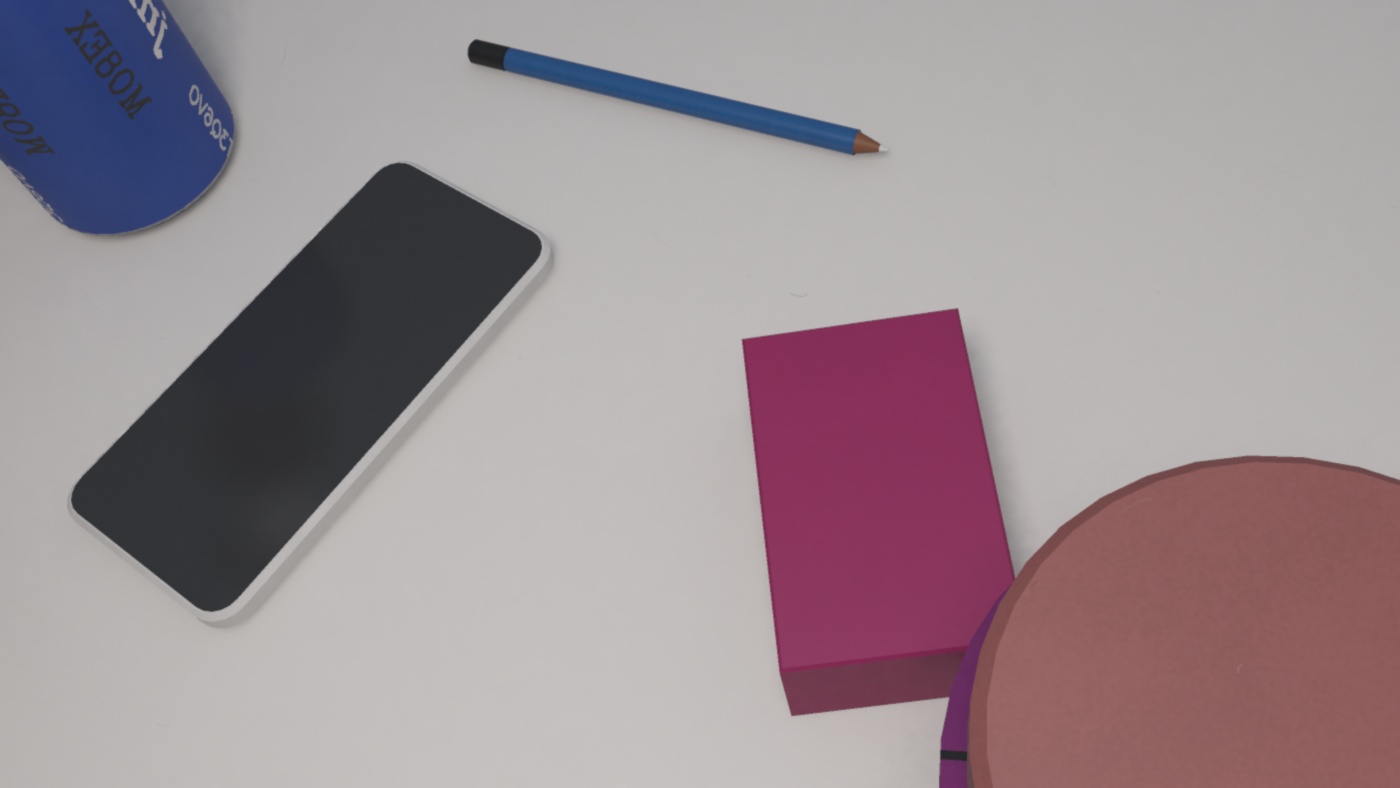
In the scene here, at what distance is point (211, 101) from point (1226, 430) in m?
0.312

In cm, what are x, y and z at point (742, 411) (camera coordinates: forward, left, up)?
(37.0, -1.1, -0.5)

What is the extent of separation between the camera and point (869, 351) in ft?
1.099

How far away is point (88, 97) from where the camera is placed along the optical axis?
0.383m

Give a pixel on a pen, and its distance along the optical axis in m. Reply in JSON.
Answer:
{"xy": [674, 98], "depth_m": 0.420}

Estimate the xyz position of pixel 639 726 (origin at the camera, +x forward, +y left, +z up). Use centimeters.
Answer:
(33.0, 1.5, -8.0)

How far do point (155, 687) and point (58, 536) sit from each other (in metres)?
0.059

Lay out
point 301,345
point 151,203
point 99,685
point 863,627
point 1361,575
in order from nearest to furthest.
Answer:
point 1361,575, point 863,627, point 99,685, point 301,345, point 151,203

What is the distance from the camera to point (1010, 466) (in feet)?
1.151

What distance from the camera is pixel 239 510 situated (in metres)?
0.367

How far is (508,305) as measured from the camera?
1.279 ft

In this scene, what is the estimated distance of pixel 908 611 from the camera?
30.1cm

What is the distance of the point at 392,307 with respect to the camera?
1.291ft

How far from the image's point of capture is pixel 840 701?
12.55 inches

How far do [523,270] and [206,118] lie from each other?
117 millimetres

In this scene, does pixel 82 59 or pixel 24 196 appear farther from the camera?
pixel 24 196

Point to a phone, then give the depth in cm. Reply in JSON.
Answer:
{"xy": [309, 391], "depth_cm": 38.3}

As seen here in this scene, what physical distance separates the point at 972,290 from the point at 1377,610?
0.219 m

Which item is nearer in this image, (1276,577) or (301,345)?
(1276,577)
